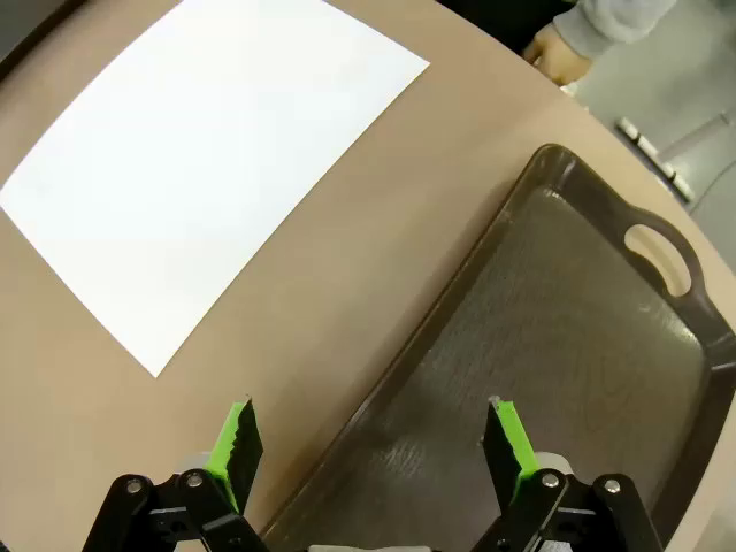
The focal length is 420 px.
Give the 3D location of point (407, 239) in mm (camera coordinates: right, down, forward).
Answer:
(23, -31, 268)

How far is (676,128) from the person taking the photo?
5.055 feet

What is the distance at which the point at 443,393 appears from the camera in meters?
0.250

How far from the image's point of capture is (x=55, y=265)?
0.749 feet

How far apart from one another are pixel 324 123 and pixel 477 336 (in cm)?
17.8

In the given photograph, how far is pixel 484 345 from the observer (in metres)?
0.259

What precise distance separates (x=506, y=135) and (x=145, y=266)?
27.6cm

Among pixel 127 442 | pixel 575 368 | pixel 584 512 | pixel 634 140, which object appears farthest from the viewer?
pixel 634 140

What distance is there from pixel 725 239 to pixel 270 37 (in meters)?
2.087

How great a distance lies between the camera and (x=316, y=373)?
245mm

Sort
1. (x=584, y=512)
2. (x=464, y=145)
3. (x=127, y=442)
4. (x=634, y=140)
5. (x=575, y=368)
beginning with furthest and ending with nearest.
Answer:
(x=634, y=140)
(x=464, y=145)
(x=575, y=368)
(x=127, y=442)
(x=584, y=512)

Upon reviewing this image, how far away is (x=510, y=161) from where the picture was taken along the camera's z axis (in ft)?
0.954

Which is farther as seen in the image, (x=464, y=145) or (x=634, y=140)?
(x=634, y=140)

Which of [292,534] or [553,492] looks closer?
[553,492]

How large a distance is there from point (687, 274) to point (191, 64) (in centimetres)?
45.2

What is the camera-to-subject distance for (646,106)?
1522 mm

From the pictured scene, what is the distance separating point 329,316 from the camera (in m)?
0.252

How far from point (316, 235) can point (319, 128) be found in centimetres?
7.9

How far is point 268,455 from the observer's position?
232 millimetres

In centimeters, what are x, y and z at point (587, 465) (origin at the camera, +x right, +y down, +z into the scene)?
(15.7, 12.9, 25.6)

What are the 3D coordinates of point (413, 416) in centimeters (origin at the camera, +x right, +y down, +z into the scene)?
(2.6, 7.9, 24.5)

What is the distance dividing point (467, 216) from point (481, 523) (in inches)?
8.22

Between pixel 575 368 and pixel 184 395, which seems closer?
pixel 184 395
